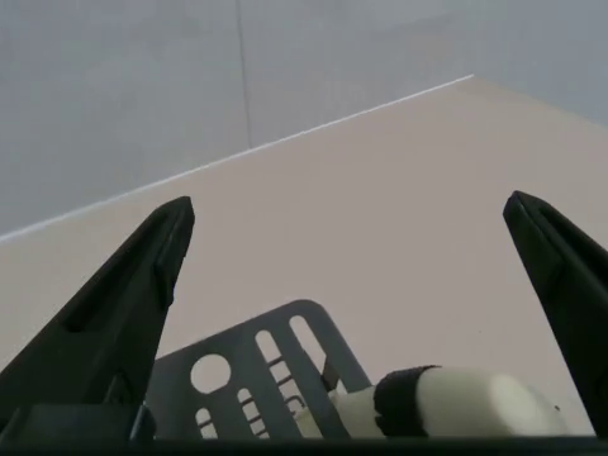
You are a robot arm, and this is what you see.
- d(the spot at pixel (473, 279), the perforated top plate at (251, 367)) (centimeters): 41.0
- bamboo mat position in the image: can't see any bamboo mat
